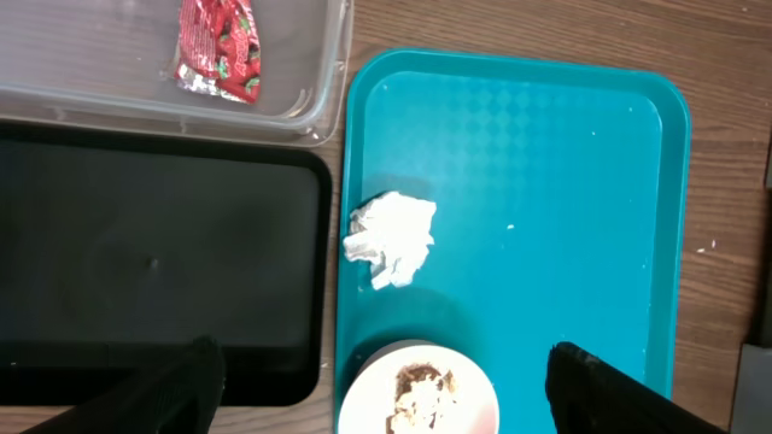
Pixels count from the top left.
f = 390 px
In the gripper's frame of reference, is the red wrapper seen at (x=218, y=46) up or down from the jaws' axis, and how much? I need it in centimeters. Up: 6.0 cm.
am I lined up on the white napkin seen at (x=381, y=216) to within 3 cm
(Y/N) N.
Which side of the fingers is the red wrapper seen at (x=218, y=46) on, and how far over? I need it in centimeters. Left: 12.3 cm.
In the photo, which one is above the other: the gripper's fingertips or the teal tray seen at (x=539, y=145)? The teal tray seen at (x=539, y=145).
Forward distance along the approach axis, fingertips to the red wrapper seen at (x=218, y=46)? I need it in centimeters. 24.1 cm.
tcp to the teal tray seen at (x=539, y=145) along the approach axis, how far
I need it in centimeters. 26.3 cm.
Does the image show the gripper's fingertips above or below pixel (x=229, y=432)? Above.
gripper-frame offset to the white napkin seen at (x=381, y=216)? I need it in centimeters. Left: 0.3 cm, down: 5.2 cm and forward: 18.6 cm.
